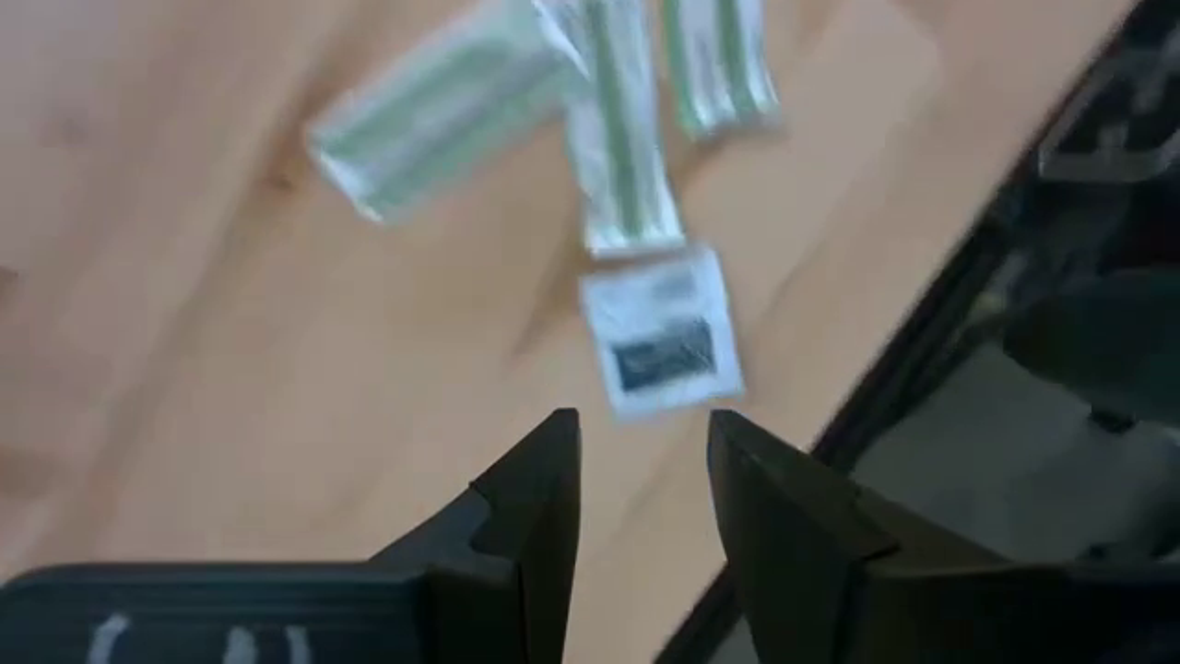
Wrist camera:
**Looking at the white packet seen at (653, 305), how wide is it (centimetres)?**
5.3

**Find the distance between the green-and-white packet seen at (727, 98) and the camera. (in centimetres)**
21.5

